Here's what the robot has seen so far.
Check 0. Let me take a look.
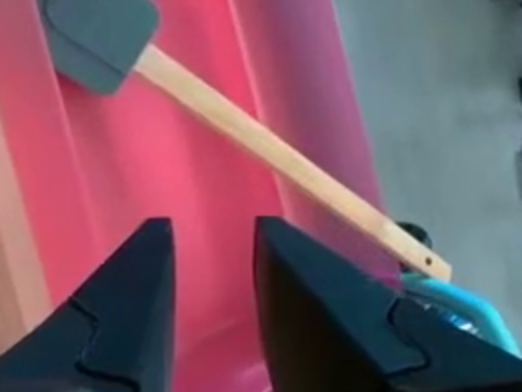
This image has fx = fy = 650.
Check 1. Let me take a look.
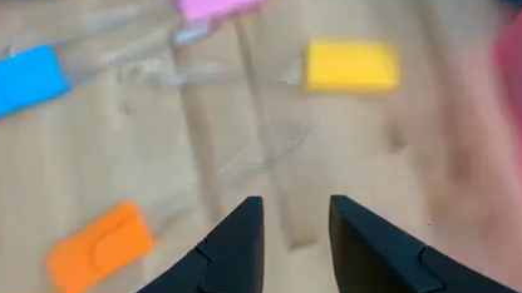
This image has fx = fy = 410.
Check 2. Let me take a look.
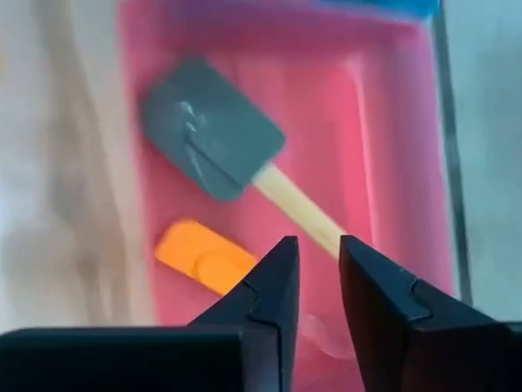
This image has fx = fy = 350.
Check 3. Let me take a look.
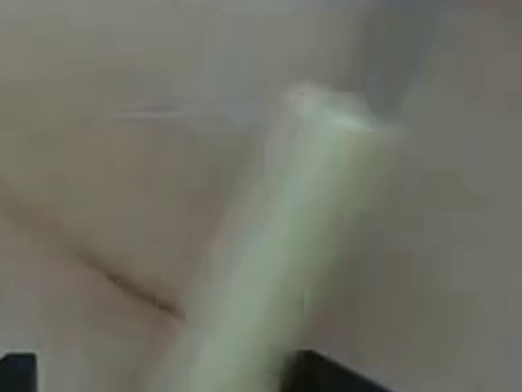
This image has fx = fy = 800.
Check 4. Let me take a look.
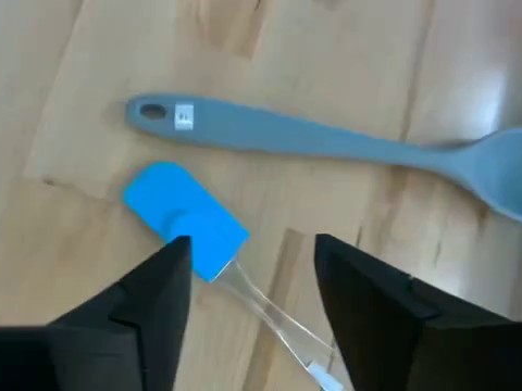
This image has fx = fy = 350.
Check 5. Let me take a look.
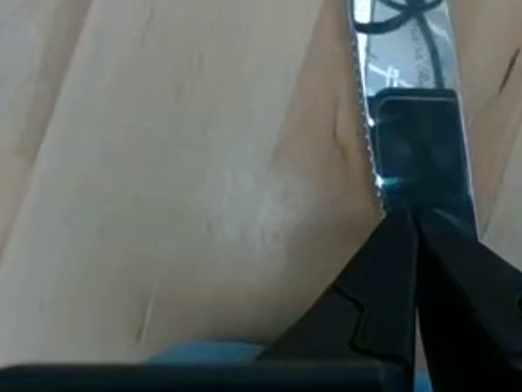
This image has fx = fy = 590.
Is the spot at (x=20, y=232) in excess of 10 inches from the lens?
no

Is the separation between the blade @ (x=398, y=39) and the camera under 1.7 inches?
no

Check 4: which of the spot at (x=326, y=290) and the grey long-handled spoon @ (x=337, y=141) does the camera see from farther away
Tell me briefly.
The grey long-handled spoon @ (x=337, y=141), it's more distant.

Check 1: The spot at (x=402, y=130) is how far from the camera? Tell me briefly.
Depth: 10.3 inches.

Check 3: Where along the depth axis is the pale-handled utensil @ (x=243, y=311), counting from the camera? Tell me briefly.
3.8 inches, roughly.

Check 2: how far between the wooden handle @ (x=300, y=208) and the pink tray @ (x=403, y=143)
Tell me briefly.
The distance is about 4.1 inches.

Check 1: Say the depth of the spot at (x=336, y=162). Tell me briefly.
10.0 inches or so.

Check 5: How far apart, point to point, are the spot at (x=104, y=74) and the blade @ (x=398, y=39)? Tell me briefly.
Estimated: 2.2 inches.

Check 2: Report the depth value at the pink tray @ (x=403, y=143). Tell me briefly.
10.2 inches from the camera.

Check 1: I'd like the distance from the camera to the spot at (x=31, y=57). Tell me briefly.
That's 9.8 inches.

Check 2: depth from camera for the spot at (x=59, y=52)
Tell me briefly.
I'd estimate 8.0 inches.

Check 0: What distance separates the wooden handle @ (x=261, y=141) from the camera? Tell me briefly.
Its depth is about 13.3 inches.

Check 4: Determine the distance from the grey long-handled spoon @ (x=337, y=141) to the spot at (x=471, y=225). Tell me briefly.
My estimate is 4.4 inches.

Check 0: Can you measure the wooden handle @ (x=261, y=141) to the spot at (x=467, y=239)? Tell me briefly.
I'd say 82.2 inches.

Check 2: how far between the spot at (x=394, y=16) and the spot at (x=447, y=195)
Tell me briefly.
Somewhere around 4.7 inches.

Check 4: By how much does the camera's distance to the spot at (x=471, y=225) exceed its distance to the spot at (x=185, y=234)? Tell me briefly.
About 2.6 inches.

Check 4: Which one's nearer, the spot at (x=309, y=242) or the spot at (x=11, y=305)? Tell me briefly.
That would be the spot at (x=11, y=305).

